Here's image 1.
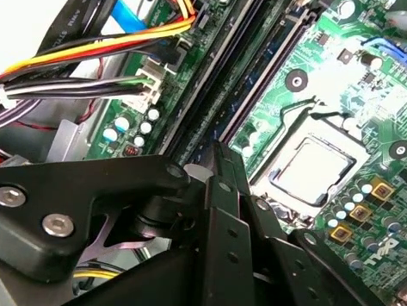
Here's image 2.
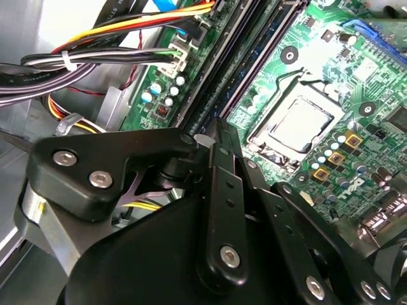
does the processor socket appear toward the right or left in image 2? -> right
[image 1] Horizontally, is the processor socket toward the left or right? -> right
